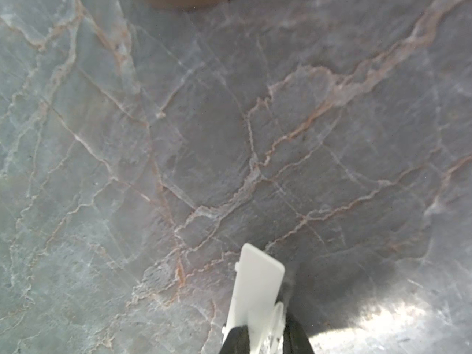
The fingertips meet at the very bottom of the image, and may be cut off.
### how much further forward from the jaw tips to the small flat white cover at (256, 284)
9 mm

